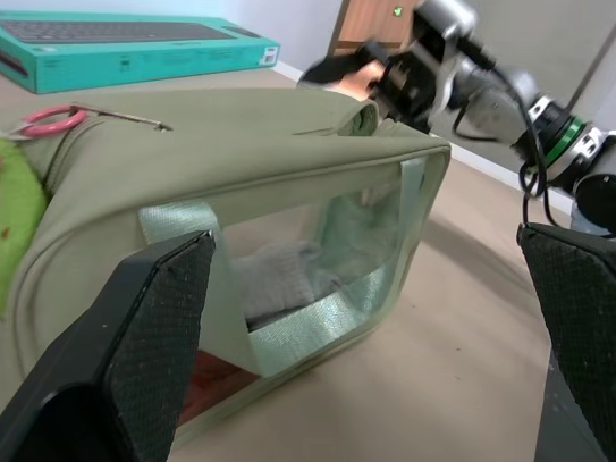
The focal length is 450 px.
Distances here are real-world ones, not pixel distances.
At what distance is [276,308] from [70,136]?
0.501 ft

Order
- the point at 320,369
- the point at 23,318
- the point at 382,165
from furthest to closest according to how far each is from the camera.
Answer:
the point at 320,369, the point at 382,165, the point at 23,318

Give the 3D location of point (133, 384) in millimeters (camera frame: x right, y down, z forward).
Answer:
(-24, 21, 64)

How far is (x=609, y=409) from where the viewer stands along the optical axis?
2.66 inches

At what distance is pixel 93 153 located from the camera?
0.548 feet

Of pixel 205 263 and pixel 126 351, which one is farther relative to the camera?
pixel 205 263

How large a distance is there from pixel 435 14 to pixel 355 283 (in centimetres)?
19.3

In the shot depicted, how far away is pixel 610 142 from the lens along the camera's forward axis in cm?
37.5

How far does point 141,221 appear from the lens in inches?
5.39

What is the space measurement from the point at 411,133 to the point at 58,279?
20.1 cm

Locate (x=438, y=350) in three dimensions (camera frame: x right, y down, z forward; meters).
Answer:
(0.098, 0.089, 0.333)

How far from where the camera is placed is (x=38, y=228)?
6.04 inches

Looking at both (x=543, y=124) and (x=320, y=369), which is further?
(x=543, y=124)

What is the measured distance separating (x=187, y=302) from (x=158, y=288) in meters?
0.013

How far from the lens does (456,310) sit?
0.380m

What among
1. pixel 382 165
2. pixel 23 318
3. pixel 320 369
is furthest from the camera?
pixel 320 369

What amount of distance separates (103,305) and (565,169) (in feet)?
1.381

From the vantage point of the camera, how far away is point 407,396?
28.7cm

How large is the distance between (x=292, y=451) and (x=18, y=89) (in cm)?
48.6

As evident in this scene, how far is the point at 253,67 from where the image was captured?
2.692 ft

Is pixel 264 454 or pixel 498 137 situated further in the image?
pixel 498 137

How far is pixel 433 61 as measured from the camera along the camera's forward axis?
0.334m

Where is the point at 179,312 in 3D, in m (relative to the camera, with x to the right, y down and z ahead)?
(-0.023, 0.015, 0.082)
